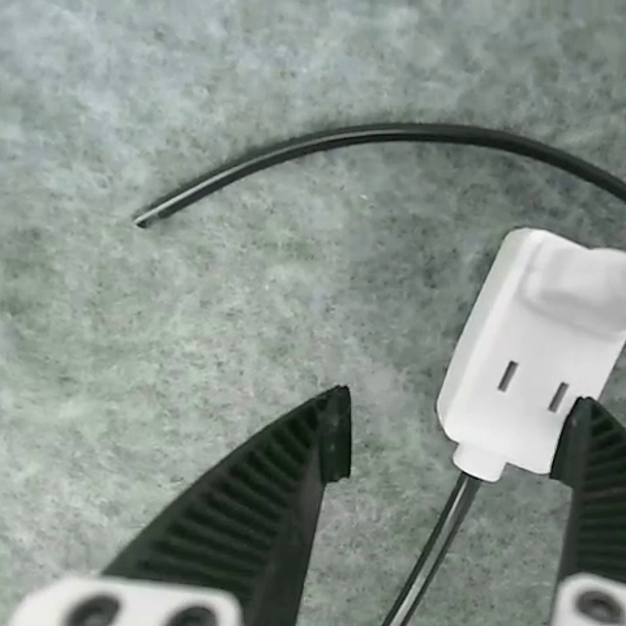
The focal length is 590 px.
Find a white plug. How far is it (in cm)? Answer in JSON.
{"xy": [560, 305], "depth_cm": 11.5}
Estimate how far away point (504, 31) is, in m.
0.128
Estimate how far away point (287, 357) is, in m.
0.147
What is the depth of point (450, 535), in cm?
14.5
